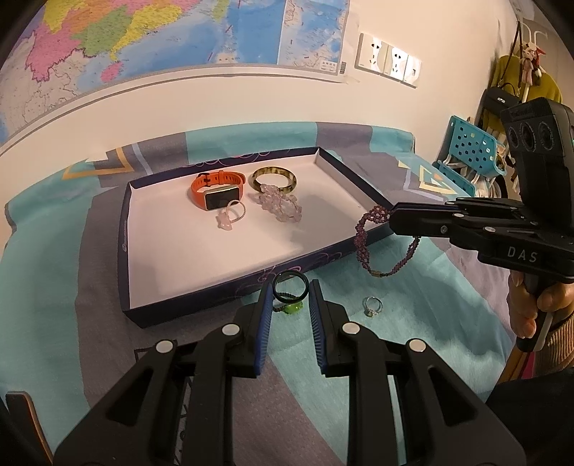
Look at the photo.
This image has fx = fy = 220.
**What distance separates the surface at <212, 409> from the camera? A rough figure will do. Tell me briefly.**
Looks like 4 cm.

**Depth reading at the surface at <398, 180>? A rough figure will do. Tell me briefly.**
That's 37 cm.

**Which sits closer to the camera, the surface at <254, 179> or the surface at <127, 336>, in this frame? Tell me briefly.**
That's the surface at <127, 336>.

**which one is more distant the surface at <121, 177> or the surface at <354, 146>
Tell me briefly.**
The surface at <354, 146>.

